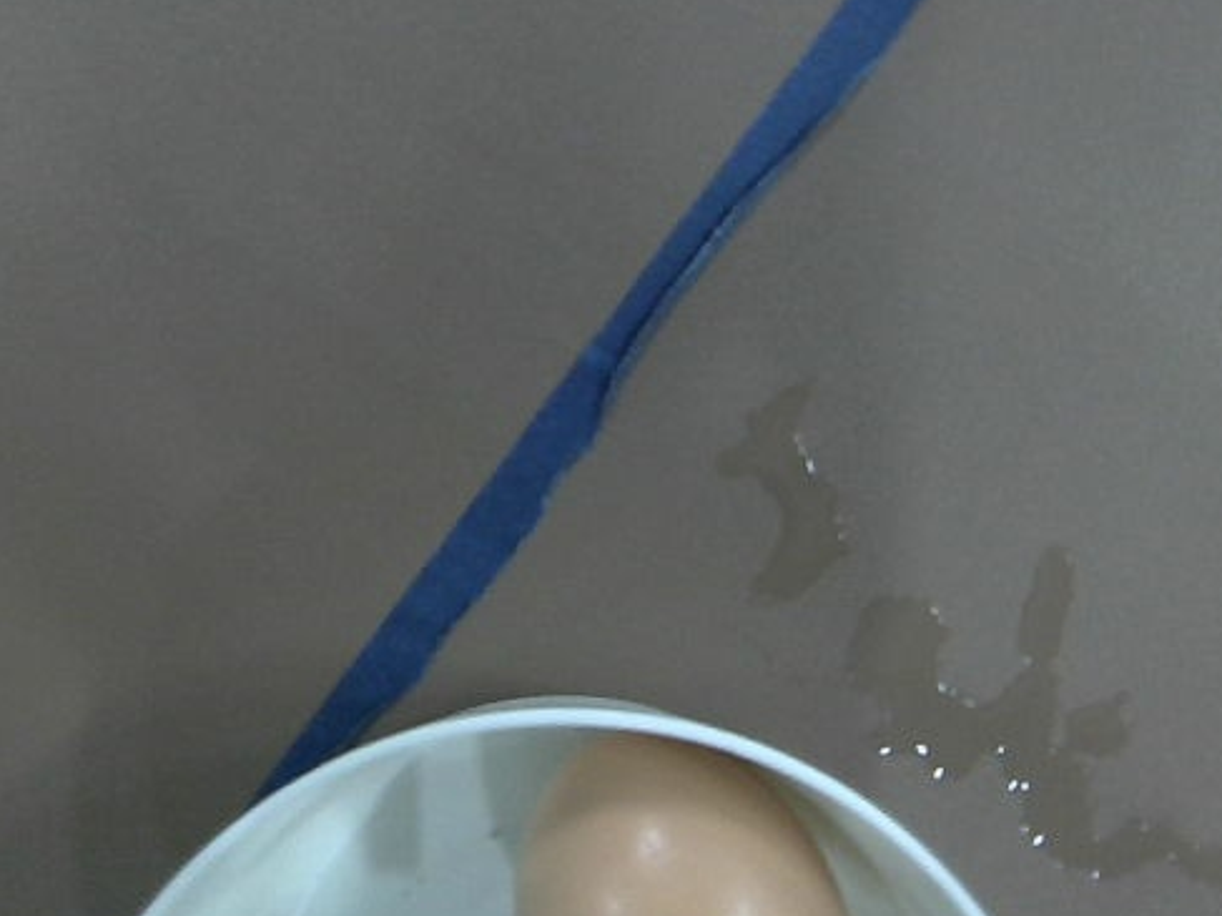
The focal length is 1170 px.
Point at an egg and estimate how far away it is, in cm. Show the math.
Pixel: (668, 874)
Edge pixels: (520, 860), (821, 860)
Size in pixels = 821 − 520 = 301 px
Physical size ≈ 4.1 cm
Depth = focal length × physical size ÷ size in pixels = 1170 × 4.1 ÷ 301 = 15.9 cm
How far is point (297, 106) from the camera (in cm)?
18.1
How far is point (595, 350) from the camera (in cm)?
18.3
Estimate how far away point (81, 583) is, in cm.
18.3
